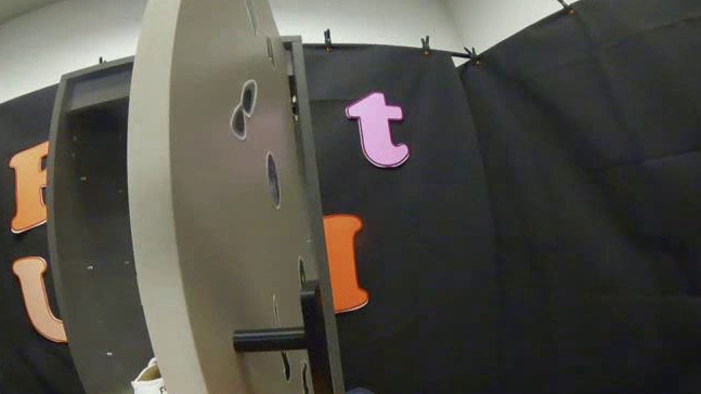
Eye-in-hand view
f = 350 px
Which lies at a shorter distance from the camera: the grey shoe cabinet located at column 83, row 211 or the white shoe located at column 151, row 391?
When the grey shoe cabinet located at column 83, row 211 and the white shoe located at column 151, row 391 are compared by distance to the camera, the closer is the white shoe.

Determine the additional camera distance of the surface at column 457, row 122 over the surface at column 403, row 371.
With the surface at column 403, row 371 set to zero depth, the surface at column 457, row 122 sits at 21.9 cm.

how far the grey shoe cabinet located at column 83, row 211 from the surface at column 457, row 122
Going straight from the grey shoe cabinet located at column 83, row 211 to the surface at column 457, row 122 covers 109.4 cm.

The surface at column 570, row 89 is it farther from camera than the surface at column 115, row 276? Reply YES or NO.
YES

